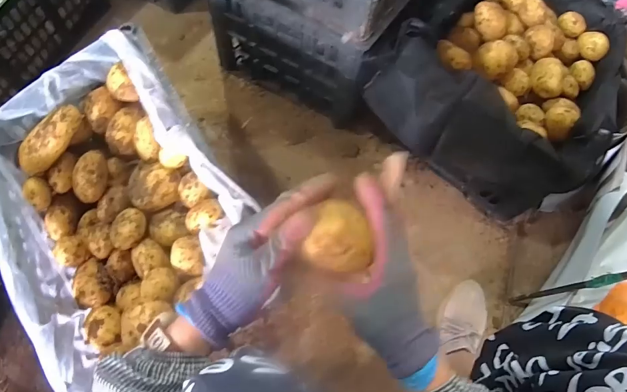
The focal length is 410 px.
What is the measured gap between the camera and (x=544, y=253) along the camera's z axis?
807mm

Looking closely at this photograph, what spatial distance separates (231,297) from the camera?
0.32 metres

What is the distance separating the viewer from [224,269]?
330mm

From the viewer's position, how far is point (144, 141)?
631mm

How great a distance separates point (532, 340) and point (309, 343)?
16.14 inches

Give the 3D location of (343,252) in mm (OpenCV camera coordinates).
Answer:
(24, 45, 327)

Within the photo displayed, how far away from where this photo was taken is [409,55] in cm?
60.0

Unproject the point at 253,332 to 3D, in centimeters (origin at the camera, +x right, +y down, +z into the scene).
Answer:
(-11.4, 25.6, 74.2)

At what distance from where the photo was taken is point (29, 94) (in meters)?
0.56

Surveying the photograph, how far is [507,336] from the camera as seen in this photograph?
1.580 ft

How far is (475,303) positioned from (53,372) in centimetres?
72.0

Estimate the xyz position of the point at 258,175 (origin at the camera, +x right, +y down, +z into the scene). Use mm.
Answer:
(-113, -44, 849)

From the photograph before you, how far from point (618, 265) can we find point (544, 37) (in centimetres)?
47.9

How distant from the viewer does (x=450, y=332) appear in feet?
2.26

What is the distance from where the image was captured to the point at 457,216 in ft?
2.73
